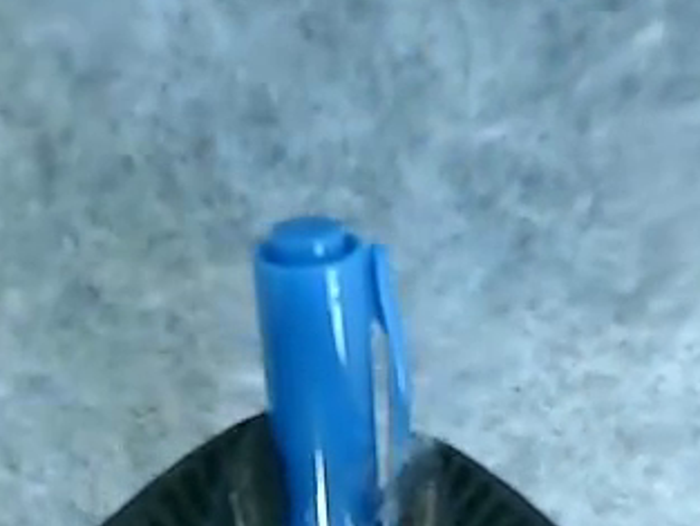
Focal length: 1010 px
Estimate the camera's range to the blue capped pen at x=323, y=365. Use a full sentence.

Relative to the camera, the blue capped pen at x=323, y=365 sits at a depth of 4.3 inches.

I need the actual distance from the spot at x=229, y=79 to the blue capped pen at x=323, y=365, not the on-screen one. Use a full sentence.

A straight line from the spot at x=229, y=79 to the blue capped pen at x=323, y=365 would be 1.5 inches long.

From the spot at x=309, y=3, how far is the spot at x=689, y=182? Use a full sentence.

The estimated distance from the spot at x=689, y=182 to the spot at x=309, y=3 is 2.1 inches.

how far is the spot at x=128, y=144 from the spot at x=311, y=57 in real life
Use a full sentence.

The spot at x=128, y=144 lies at a distance from the spot at x=311, y=57 of about 1.0 inches.

